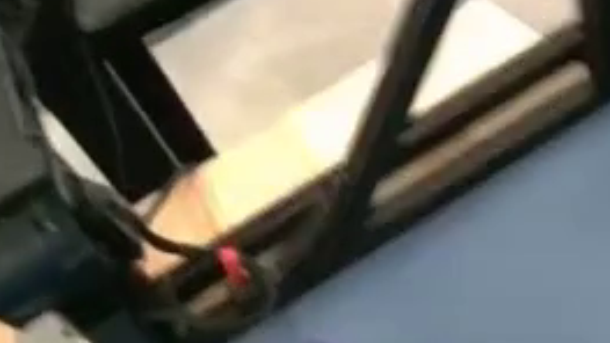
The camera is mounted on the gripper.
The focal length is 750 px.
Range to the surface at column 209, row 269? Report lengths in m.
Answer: Approximately 0.50 m
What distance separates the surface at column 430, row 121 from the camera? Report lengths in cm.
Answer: Approximately 52 cm
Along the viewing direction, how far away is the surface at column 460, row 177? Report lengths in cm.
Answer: Approximately 48 cm
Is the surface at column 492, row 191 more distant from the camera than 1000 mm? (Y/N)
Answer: N
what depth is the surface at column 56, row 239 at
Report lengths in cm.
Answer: Approximately 39 cm
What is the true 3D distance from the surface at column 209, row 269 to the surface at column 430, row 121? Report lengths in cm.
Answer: Approximately 18 cm
